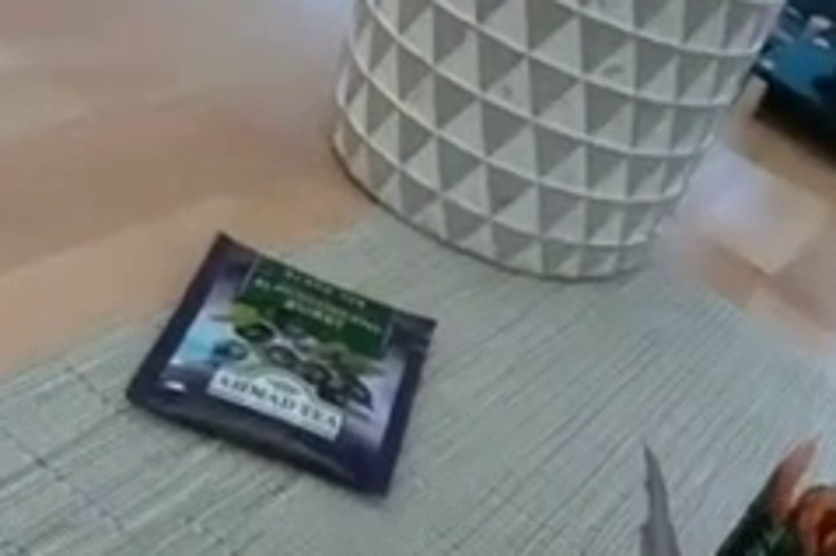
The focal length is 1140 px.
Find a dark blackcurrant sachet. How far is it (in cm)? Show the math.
Position in the image: (285, 361)
Opposite edges: (172, 317), (408, 414)
Apparent size = sqrt((408 - 172)^2 + (414 - 317)^2) = 255 px
Actual size ≈ 6.4 cm
Depth = focal length * actual size / apparent size = 1140 * 6.4 / 255 = 28.6 cm
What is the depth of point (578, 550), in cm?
28.5
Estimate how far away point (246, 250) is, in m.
0.317
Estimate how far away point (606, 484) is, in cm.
31.1
